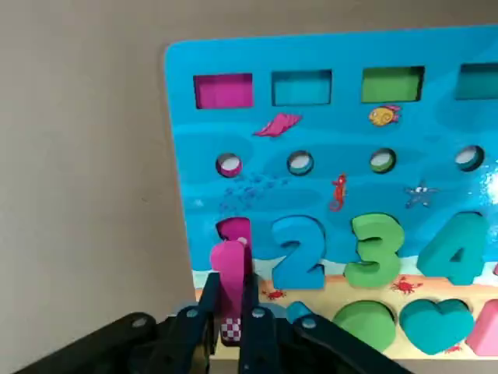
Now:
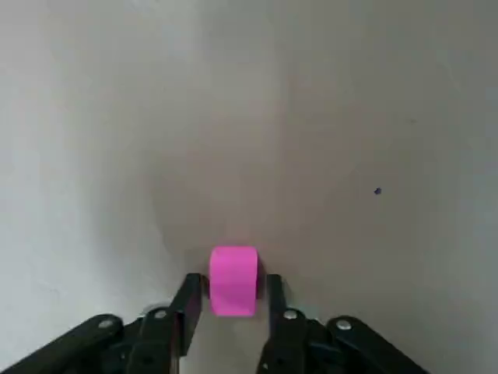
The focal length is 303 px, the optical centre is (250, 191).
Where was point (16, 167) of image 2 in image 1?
out of view
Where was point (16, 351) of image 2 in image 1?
out of view
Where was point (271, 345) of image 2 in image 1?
on the gripper
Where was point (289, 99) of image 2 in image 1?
out of view
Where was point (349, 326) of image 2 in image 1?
on the gripper
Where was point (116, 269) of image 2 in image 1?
out of view
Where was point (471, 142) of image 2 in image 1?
out of view
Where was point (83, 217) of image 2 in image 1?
out of view
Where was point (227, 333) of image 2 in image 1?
out of view
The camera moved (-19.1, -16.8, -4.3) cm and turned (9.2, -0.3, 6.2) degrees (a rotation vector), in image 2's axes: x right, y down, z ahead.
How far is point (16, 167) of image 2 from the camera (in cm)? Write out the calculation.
Match in image 1: out of view, so can't triangulate
Estimated depth ≈ 15.2 cm
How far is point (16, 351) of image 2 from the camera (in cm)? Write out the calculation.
Match in image 1: out of view, so can't triangulate
Estimated depth ≈ 17.5 cm
